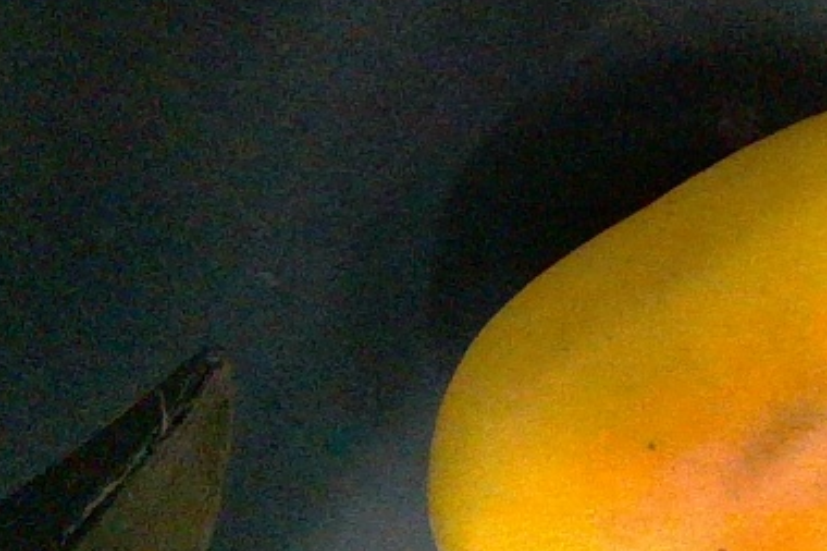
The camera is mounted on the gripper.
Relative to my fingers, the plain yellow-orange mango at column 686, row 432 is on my right.
